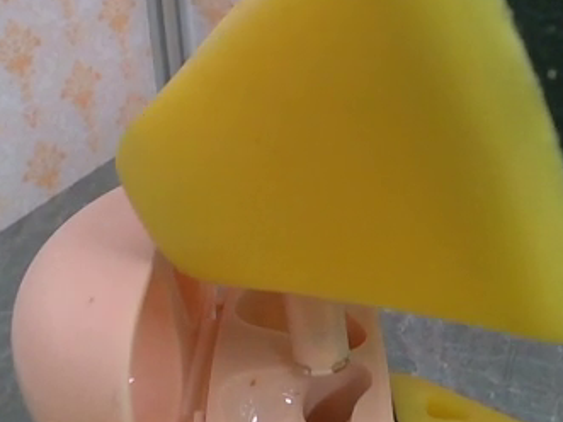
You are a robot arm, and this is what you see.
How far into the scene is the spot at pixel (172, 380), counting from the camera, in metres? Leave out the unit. 0.068
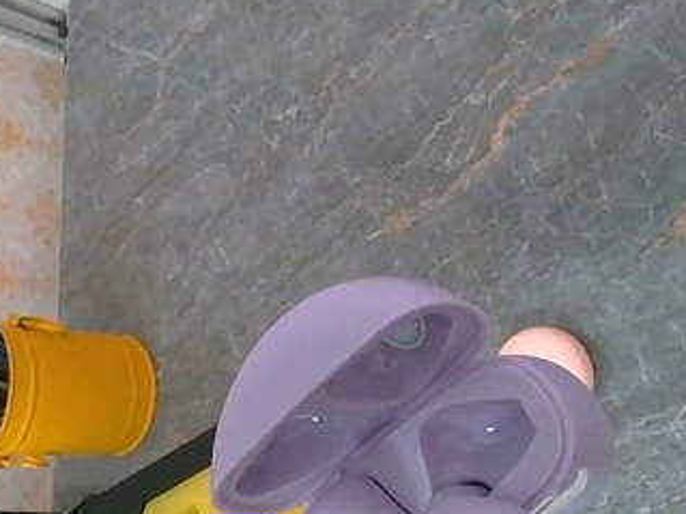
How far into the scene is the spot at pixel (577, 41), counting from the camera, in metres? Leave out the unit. 0.430
